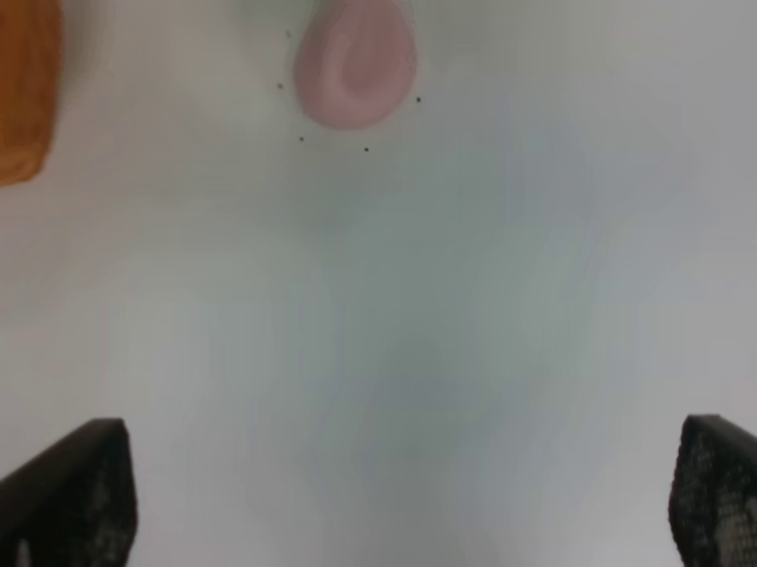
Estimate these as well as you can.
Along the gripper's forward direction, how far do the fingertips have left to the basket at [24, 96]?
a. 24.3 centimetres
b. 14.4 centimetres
a
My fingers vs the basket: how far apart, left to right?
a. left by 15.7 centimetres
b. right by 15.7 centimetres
a
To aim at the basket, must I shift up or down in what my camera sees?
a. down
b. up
b
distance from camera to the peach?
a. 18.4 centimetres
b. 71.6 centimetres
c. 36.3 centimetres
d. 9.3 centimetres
c
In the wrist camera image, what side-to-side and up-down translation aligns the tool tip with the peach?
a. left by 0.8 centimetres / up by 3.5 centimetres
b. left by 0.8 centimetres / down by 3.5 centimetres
a
